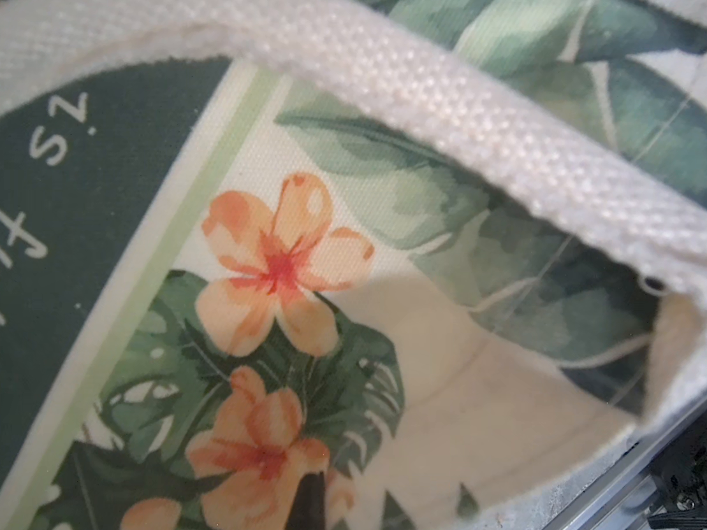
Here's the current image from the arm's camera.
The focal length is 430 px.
ok so point <664, 472> and point <220, 299>, which one is further away from the camera in this shot
1) point <220, 299>
2) point <664, 472>
2) point <664, 472>
Which of point <41, 525> or point <546, 118> is the shorter distance from the camera?
1) point <41, 525>
2) point <546, 118>
2) point <546, 118>
Measure the straight-line distance from point <546, 118> to point <220, 299>.
1) 1.8 inches
2) 3.2 inches
2) 3.2 inches
What's the distance to point <268, 498> from the camera position?
1) 7.4 inches
2) 3.9 inches
2) 3.9 inches
Can you tell if point <285, 197> is more than 2 inches away from the camera?
1) No
2) Yes
2) Yes
camera to point <616, 53> distance pls
1) 3.5 inches
2) 6.6 inches
1) 3.5 inches
